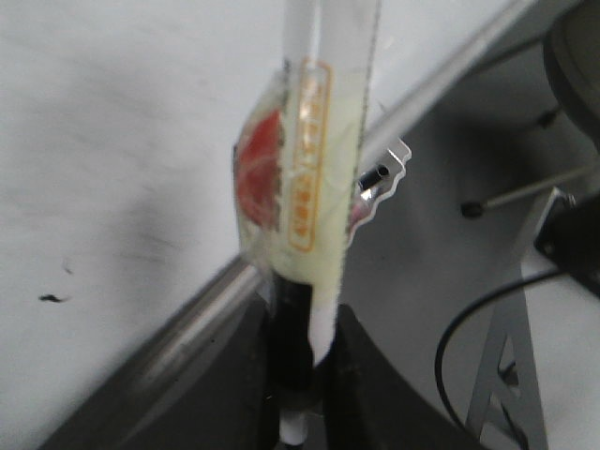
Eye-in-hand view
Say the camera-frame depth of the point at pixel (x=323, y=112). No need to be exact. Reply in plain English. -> The depth of the point at pixel (x=323, y=112) is 78 mm.
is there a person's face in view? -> no, no face
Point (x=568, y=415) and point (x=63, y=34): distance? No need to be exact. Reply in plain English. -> The distance from point (x=568, y=415) to point (x=63, y=34) is 452 mm.
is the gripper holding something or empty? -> holding
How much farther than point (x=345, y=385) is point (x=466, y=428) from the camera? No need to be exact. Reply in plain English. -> Compared with point (x=345, y=385), point (x=466, y=428) is farther from the lens by 407 mm.
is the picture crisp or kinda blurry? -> kinda blurry
